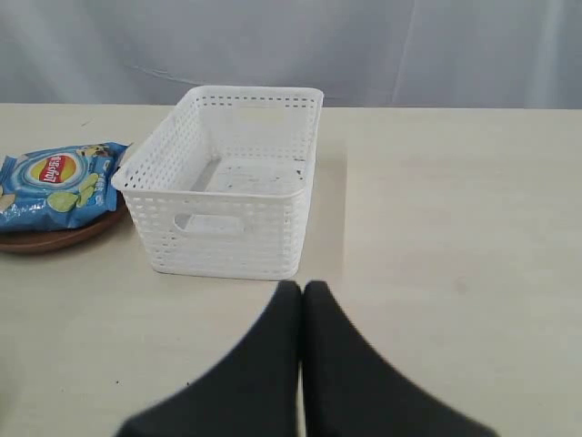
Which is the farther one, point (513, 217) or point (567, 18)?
point (567, 18)

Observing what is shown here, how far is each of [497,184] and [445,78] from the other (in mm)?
634

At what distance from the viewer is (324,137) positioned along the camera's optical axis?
59.4 centimetres

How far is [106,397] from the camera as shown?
0.954 feet

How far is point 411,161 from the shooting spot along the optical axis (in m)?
0.536

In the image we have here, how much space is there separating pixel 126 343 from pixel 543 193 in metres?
0.426

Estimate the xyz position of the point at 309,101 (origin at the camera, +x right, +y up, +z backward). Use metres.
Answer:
(0.022, 0.114, -0.512)

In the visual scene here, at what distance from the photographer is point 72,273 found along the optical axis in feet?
1.270

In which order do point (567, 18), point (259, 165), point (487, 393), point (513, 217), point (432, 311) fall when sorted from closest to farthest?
point (487, 393) → point (432, 311) → point (513, 217) → point (259, 165) → point (567, 18)

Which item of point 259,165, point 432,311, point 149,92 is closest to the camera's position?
point 432,311

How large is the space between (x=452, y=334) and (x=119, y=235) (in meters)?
0.305

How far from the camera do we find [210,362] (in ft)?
1.018

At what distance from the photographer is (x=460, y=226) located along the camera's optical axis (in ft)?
1.412

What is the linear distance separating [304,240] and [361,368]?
340mm

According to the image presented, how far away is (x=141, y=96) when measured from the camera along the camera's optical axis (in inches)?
44.15

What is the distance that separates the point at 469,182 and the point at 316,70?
0.663 m

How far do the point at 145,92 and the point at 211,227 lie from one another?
0.795 meters

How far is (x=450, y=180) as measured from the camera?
498mm

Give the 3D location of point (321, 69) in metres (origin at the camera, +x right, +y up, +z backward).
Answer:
(0.075, 0.314, -1.072)

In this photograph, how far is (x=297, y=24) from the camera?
1.014 meters

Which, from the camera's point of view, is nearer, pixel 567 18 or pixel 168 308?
pixel 168 308

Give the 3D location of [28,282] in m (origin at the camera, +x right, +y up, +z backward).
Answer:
(-0.219, -0.068, -0.378)

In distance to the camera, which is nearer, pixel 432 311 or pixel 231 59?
pixel 432 311
